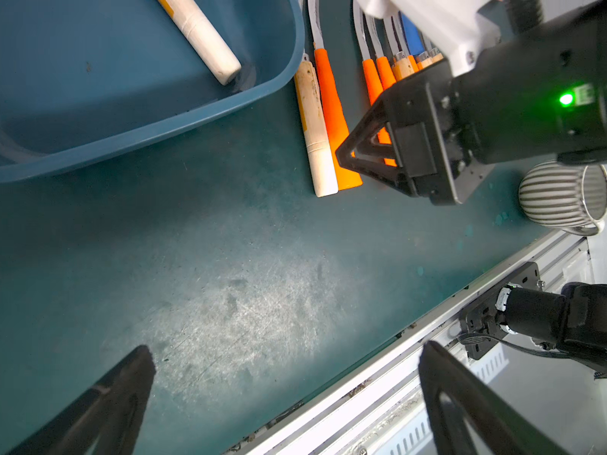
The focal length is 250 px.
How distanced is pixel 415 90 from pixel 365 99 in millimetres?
210

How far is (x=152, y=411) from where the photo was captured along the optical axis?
204 millimetres

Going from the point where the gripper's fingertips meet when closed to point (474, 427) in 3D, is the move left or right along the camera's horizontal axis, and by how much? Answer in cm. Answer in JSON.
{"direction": "right", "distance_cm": 5.4}

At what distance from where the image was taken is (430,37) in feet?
0.435

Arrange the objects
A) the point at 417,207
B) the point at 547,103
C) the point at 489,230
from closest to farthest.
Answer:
the point at 547,103
the point at 417,207
the point at 489,230

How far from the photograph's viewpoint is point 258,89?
174 mm

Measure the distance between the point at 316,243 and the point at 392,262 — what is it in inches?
4.52

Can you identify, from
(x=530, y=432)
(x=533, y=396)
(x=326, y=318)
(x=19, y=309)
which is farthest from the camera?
(x=533, y=396)

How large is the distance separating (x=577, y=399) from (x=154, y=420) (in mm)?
766

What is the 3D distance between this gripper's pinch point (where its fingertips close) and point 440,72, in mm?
144

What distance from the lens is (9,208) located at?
0.523 ft

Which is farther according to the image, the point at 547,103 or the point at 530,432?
the point at 547,103

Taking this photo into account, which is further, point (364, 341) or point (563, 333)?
point (563, 333)

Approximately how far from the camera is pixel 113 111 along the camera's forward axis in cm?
18.7

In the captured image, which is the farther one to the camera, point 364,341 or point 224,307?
point 364,341

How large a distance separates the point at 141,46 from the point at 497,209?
0.524 metres

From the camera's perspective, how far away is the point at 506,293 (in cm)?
42.1

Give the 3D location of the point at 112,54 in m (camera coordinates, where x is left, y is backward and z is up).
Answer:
(0.153, -0.187, 0.130)

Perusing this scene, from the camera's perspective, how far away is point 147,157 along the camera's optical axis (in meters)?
0.202

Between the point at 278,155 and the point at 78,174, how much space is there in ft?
0.561

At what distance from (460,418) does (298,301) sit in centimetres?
20.1

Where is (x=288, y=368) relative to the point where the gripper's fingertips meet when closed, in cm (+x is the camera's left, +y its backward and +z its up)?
(0.7, -17.0, -8.7)

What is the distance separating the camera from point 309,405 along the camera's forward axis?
0.274 m

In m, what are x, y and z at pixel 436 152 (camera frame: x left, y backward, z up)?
(-0.066, -0.135, 0.035)

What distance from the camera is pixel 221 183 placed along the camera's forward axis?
232 millimetres

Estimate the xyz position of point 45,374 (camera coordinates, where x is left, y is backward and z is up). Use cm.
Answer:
(18.9, -17.0, -10.1)

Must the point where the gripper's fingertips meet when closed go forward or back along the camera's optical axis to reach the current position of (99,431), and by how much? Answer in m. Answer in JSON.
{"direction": "back", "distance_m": 0.037}
